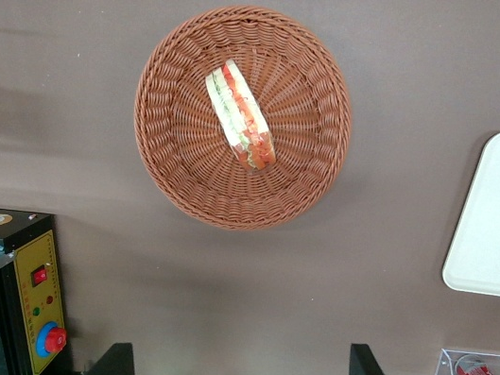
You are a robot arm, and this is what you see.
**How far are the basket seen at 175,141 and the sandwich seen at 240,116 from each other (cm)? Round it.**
About 15 centimetres.

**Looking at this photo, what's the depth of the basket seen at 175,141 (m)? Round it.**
About 0.55 metres.

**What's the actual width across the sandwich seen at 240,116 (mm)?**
About 51 millimetres.

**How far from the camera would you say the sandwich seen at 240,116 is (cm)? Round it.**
About 44 centimetres.

